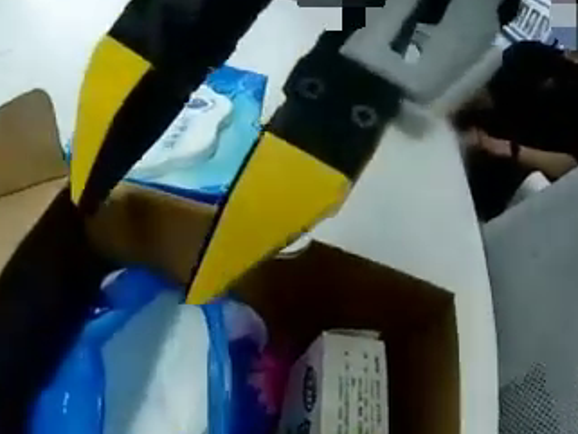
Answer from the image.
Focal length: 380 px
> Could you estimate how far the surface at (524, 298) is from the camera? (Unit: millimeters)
270 mm.
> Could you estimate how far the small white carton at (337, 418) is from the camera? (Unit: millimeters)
116 mm.
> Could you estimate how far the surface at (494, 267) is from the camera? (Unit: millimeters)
308 mm.
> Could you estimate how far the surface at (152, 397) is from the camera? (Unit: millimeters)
112 mm.
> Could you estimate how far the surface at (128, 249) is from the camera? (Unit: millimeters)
140 mm.
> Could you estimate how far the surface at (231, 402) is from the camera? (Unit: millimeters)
115 mm.
